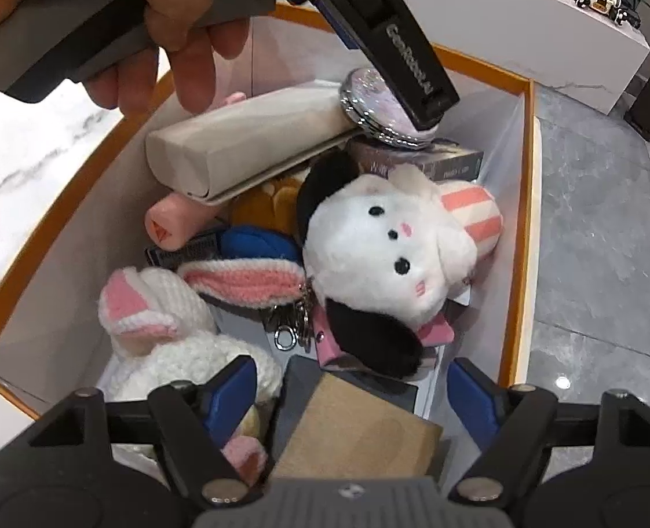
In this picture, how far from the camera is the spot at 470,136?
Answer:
12.2 inches.
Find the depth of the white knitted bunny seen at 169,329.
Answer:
6.8 inches.
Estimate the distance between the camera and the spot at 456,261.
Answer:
7.5 inches.
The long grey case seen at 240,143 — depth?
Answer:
8.2 inches.
